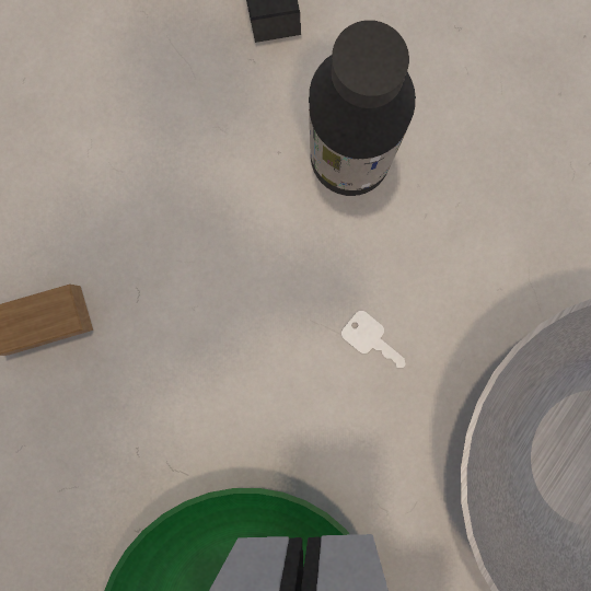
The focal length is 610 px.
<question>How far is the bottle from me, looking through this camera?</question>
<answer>249mm.</answer>
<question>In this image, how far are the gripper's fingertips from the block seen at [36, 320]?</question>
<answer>276mm.</answer>
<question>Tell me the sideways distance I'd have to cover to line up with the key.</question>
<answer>Right 19mm.</answer>
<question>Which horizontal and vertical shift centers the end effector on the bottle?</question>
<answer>Right 12mm and up 111mm.</answer>
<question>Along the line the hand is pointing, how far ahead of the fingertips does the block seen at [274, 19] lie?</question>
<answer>257mm.</answer>
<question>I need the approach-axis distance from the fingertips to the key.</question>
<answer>246mm.</answer>
